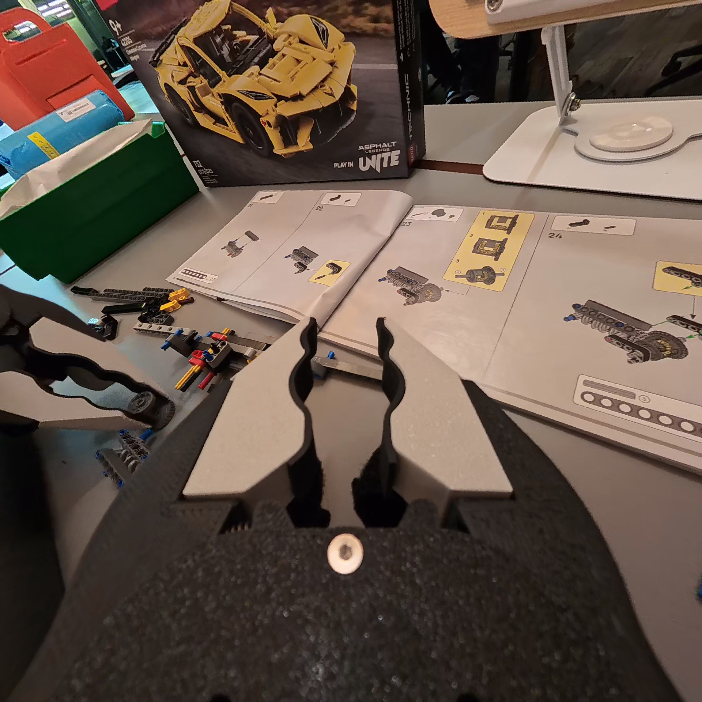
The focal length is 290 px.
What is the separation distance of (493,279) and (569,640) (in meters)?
0.234

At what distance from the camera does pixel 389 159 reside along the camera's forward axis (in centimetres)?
35.6

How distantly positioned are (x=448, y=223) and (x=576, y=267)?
11.7cm

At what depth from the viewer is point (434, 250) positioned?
0.271 m

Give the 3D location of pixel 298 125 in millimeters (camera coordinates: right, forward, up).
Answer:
(-66, 370, 283)

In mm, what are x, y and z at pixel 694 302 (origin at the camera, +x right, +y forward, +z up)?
(214, 183, 30)

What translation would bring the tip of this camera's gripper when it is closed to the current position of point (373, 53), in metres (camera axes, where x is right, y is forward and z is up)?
(0.023, 0.132, 0.271)

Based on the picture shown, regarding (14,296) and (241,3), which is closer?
(14,296)

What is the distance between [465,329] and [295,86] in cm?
34.2

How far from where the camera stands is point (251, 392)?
8.9 cm

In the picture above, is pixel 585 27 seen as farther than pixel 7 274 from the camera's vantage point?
Yes

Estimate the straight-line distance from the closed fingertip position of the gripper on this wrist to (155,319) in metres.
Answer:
0.276

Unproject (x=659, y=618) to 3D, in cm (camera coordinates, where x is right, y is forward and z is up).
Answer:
(12.4, 11.9, -10.8)

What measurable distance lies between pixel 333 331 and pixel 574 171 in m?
0.281

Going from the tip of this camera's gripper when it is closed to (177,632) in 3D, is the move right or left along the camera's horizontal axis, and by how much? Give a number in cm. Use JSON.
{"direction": "left", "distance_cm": 2.4}

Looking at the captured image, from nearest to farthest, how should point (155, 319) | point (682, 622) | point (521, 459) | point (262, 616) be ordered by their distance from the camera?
1. point (262, 616)
2. point (521, 459)
3. point (682, 622)
4. point (155, 319)

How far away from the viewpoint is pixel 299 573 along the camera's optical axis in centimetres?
4.7

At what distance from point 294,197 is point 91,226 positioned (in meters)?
0.316

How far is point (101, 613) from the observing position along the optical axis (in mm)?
46

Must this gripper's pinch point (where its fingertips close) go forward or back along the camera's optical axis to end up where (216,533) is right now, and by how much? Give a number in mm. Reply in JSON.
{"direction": "back", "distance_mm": 96}

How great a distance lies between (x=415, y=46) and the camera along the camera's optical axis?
0.987 ft

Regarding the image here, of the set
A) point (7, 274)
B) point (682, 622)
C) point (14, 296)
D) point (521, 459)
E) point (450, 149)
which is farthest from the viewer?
point (7, 274)

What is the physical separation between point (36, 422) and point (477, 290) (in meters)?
0.323

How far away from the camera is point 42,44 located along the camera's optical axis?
90.1 centimetres

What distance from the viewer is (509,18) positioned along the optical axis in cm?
21.4

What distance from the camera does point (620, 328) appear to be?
187mm
